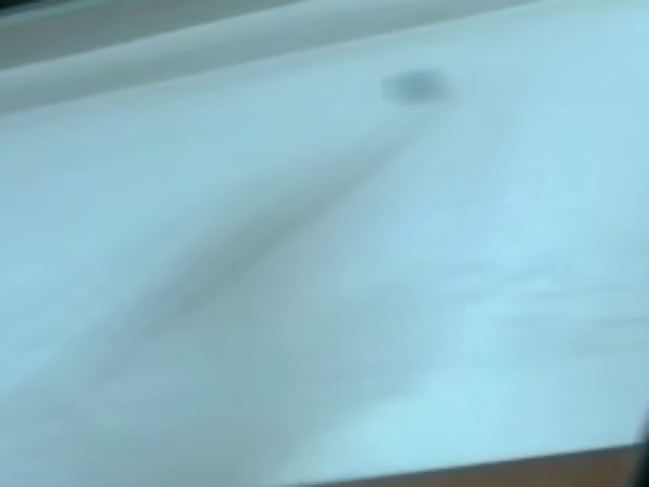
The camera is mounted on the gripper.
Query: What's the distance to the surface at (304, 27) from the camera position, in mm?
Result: 406 millimetres.
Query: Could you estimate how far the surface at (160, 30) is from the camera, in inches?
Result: 16.8 inches.
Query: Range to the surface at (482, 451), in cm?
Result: 61.7 centimetres.
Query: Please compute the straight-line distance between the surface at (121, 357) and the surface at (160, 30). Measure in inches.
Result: 9.4 inches.
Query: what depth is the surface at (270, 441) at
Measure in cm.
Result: 62.8 centimetres.
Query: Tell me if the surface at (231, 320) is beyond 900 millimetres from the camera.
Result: No.
